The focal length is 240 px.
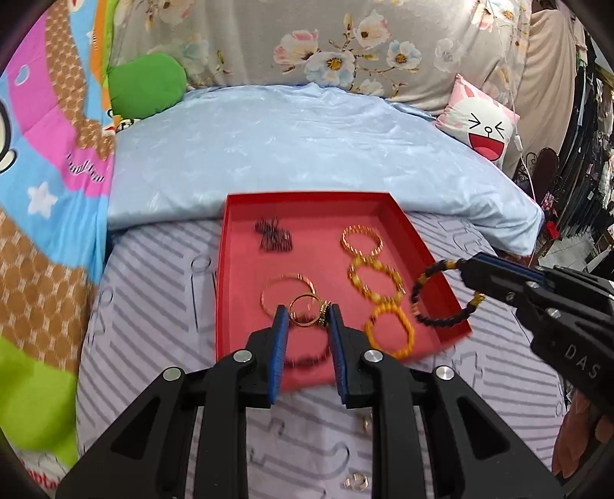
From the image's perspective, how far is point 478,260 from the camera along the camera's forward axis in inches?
4.32

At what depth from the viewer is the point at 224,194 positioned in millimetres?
316

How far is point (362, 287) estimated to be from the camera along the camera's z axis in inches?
10.71

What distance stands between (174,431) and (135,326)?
0.226 metres

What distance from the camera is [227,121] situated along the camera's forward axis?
527 millimetres

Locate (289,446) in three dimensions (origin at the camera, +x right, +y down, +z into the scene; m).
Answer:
(-0.015, 0.171, 0.153)

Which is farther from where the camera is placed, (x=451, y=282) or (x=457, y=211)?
(x=457, y=211)

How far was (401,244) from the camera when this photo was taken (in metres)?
0.316

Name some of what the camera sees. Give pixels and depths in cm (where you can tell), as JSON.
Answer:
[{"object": "red tray", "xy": [419, 246], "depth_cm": 28.0}, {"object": "gold ring", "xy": [305, 310]}, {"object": "thin bangle", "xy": [286, 288]}, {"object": "dark chain", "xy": [273, 240]}, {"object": "striped sheet", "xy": [149, 327], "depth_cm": 20.7}, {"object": "dark beaded bracelet", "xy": [442, 294]}]

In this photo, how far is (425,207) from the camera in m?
0.388

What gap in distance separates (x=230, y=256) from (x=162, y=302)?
10.4 centimetres

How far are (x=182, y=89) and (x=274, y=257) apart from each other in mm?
864

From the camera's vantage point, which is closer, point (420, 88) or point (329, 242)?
point (329, 242)

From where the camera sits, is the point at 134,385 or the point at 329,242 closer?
the point at 134,385

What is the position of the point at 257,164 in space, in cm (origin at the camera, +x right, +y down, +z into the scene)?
(-8.5, -14.8, 38.5)

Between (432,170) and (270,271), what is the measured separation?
451mm

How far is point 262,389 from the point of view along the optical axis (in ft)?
0.218

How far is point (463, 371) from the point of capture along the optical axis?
20.5cm
